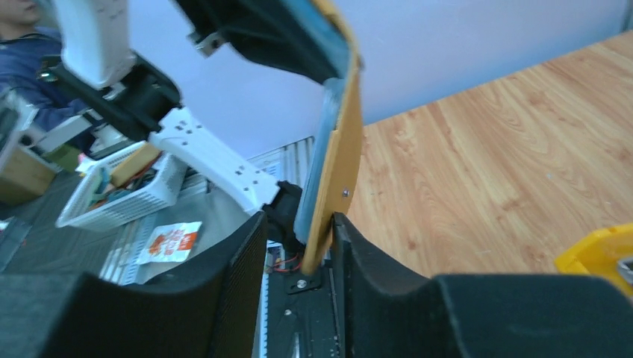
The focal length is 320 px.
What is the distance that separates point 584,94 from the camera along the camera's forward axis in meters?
0.59

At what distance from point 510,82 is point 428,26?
218 mm

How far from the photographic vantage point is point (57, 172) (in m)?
3.61

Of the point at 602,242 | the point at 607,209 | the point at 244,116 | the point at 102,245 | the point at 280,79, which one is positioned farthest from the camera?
the point at 102,245

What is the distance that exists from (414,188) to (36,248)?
3354mm

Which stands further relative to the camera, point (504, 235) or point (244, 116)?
point (244, 116)

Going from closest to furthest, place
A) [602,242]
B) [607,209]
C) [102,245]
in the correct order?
1. [602,242]
2. [607,209]
3. [102,245]

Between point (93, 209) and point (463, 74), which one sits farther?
point (93, 209)

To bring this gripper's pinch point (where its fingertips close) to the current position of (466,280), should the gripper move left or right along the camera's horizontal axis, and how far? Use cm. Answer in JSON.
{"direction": "right", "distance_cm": 2.2}

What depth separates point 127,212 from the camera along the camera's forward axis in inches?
33.21

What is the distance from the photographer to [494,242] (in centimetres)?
48.2

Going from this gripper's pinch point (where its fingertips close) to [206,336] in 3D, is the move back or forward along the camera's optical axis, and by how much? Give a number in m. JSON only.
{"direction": "back", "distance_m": 0.085}

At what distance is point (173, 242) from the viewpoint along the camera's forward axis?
755 millimetres

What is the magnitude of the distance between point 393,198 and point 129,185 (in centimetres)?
73.5

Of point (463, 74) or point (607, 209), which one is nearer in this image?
point (607, 209)

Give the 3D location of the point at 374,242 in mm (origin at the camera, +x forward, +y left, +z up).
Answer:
(562, -106, -113)

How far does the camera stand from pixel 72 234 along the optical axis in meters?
2.61

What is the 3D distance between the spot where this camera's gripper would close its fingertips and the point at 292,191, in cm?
37.0

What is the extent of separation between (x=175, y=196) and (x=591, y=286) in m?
0.92

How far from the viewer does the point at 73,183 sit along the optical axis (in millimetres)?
3262

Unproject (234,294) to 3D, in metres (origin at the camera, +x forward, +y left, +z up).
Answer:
(0.083, 0.020, -0.030)

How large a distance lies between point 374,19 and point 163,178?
0.62 metres

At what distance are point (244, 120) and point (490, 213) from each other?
1.855 ft

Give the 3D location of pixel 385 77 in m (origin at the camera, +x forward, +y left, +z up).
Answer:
(0.721, -0.162, 0.225)

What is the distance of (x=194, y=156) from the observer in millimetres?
453

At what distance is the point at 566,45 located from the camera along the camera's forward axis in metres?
0.69

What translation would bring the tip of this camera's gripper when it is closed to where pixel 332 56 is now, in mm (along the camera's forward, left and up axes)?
(4, -15, 77)
